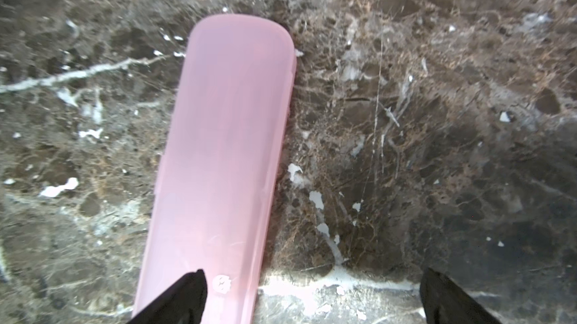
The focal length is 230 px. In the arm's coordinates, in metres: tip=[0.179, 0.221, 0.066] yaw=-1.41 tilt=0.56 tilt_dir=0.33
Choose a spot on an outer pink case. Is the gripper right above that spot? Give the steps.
Outer pink case: pixel (219, 162)
Spot straight below the gripper: (320, 238)
Gap right in the picture ~ -0.075 m
Gap up in the picture ~ 0.049 m
Picture right, in the arm's axes = (cos(yaw), sin(yaw)) = (cos(-1.41), sin(-1.41)) = (0.160, -0.987)
Picture up, in the arm's axes = (-sin(yaw), cos(yaw)) = (0.987, 0.160)
Move = gap right * picture right + gap up * picture up = -0.075 * (0.160, -0.987) + 0.049 * (0.987, 0.160) = (0.036, 0.082) m
New position = tip + move = (0.179, 0.221) + (0.036, 0.082) = (0.215, 0.303) m
Distance to move = sqrt(0.036**2 + 0.082**2) = 0.090 m
Lined up (within 0.02 m)? 0.090 >= 0.02, so no
